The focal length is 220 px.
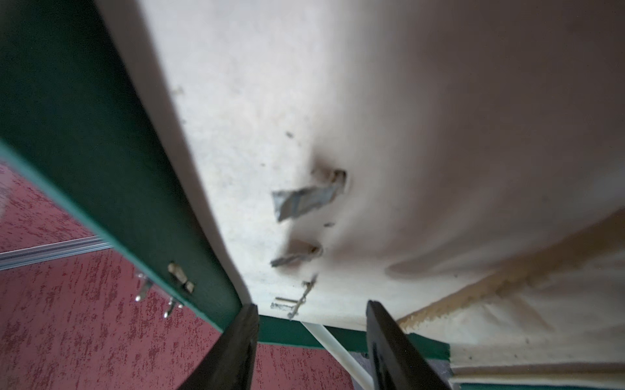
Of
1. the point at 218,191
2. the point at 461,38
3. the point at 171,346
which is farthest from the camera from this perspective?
the point at 171,346

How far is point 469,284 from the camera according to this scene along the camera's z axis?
101 millimetres

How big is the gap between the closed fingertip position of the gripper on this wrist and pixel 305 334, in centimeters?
8.9

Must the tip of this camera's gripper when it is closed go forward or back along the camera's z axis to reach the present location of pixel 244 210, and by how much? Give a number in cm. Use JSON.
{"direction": "back", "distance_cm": 2.5}

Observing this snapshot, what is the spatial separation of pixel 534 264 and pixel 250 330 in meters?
0.103

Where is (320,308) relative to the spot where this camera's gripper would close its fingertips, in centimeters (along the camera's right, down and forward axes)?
(0.8, 2.7, 5.9)

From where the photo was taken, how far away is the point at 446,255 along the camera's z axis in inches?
3.24

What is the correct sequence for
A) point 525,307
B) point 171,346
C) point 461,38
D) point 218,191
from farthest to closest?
point 171,346 → point 525,307 → point 218,191 → point 461,38

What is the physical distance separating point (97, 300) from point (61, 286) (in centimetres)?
11.8

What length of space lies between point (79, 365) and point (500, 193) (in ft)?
2.916

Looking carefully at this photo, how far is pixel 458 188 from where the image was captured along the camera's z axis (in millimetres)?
55

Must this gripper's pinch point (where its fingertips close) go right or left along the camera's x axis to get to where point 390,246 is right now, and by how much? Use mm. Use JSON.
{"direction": "right", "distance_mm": 29}

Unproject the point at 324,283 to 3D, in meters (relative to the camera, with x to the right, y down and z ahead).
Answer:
(0.008, 0.045, 0.114)

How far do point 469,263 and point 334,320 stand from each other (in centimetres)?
11.1

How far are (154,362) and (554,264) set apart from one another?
2.595 ft

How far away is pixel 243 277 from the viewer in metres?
0.120

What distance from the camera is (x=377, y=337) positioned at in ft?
0.250

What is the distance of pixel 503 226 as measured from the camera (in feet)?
0.214

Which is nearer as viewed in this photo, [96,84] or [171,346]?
[96,84]

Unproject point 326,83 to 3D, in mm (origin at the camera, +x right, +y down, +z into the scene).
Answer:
(3, -18, 40)

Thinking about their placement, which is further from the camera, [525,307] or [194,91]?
[525,307]

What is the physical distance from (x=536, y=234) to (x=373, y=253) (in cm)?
5.0

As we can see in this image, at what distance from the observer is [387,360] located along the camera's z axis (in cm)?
6.9

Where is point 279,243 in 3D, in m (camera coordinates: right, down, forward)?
(-0.011, 0.019, 0.085)

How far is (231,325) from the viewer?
7.8 cm

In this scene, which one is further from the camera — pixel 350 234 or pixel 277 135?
pixel 350 234

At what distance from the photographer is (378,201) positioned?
0.062 metres
